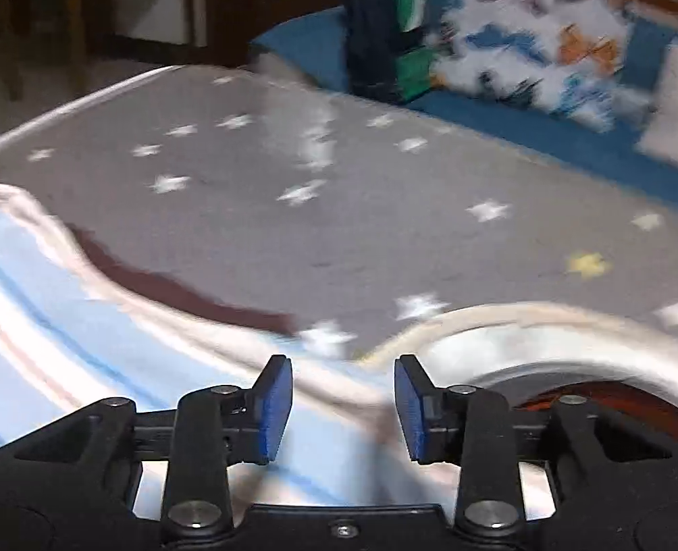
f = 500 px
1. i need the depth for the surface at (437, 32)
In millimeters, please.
1467 mm
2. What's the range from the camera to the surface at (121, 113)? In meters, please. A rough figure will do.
0.47 m
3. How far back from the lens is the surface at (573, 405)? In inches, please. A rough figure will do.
3 in
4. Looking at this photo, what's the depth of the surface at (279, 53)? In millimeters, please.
1199 mm
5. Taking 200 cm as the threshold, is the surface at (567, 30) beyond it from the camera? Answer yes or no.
no
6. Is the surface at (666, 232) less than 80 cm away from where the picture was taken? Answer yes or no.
yes
